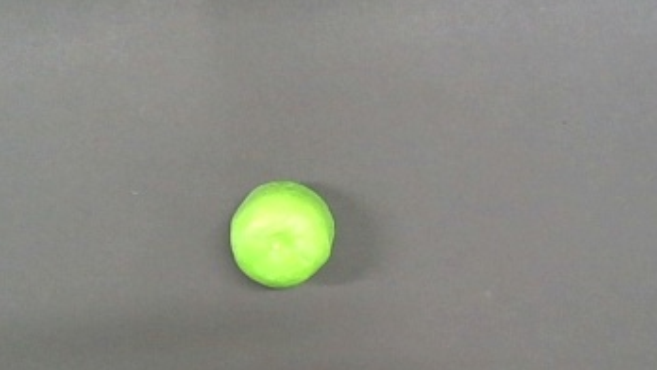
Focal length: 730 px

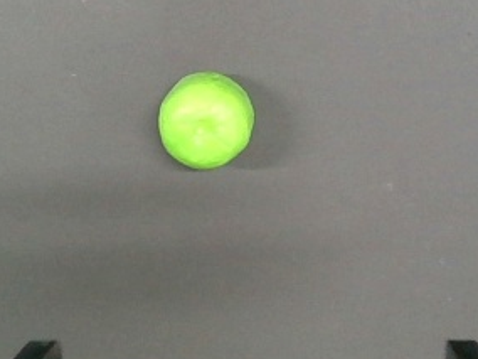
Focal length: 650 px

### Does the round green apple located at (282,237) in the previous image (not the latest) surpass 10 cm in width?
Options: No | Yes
No

